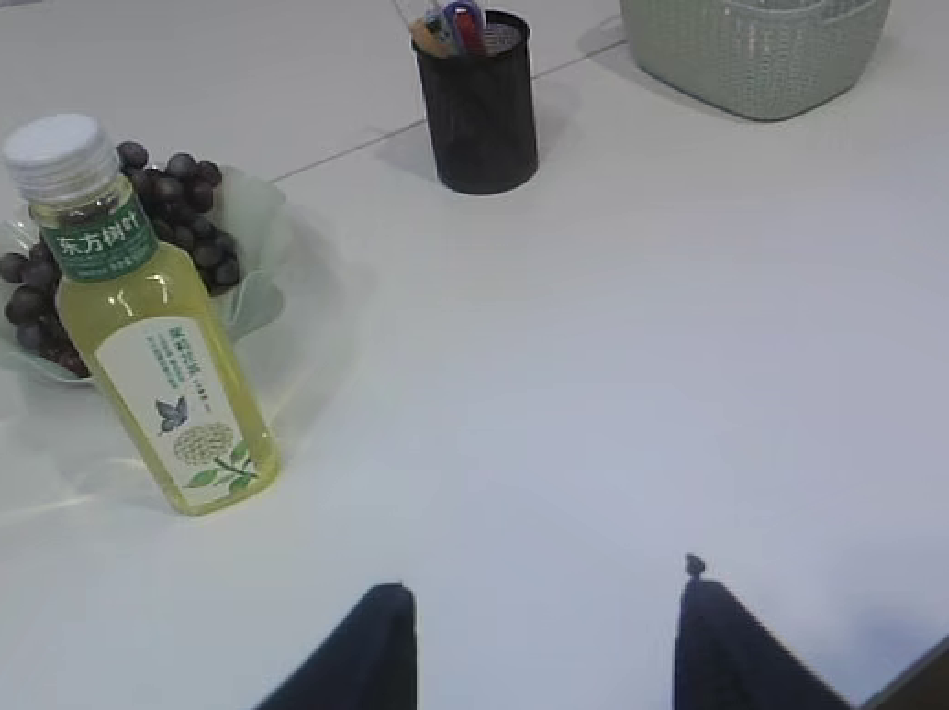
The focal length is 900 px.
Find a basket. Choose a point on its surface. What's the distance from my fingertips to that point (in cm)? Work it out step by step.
Where the fingertips would meet: pixel (545, 648), depth ≈ 12.0 cm
Basket: pixel (760, 59), depth ≈ 67.7 cm
Ahead = object depth − fingertip depth = 67.7 − 12.0 = 55.7 cm
Right of the fingertips ≈ 17.1 cm
Down from the fingertips ≈ -29.3 cm
Total distance = √(ahead² + right² + down²) = √(55.7² + 17.1² + (-29.3)²) = 65.2 cm
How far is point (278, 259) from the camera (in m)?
0.57
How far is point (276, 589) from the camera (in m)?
0.44
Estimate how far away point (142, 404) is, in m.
0.42
